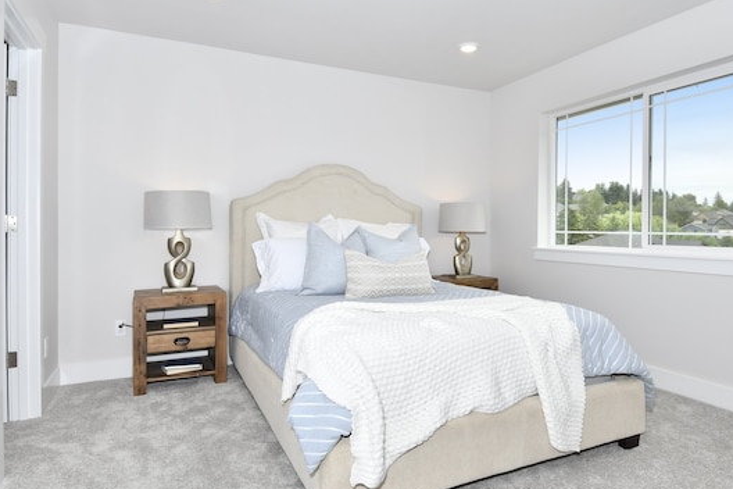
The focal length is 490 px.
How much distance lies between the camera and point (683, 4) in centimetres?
287

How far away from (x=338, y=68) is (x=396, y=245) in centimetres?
175

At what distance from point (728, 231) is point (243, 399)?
3163 mm

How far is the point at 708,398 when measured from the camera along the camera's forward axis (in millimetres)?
2928

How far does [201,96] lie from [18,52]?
1.19 metres

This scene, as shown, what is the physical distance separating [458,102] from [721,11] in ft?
7.31

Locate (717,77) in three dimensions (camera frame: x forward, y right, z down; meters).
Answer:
(2.98, 2.21, -1.06)

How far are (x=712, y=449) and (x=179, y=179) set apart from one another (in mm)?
3617

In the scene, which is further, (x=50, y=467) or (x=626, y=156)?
(x=626, y=156)

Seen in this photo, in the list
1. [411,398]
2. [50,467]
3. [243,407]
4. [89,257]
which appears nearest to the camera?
[411,398]

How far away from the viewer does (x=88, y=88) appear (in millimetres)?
3403

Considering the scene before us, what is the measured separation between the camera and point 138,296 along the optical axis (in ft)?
10.6

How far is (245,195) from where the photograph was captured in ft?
12.7

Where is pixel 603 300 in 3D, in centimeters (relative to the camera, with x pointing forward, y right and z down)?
(362, 177, 42)

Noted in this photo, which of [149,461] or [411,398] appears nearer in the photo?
[411,398]

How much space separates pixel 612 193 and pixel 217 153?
121 inches

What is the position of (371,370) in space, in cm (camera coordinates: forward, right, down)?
(172, 2, 44)

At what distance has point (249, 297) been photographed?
3313mm

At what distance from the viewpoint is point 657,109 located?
11.0ft

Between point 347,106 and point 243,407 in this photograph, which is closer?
point 243,407

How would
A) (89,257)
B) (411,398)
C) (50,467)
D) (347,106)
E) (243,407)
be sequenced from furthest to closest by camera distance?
(347,106), (89,257), (243,407), (50,467), (411,398)

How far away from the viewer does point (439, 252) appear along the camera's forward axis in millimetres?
4623

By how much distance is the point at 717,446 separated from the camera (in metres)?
2.34
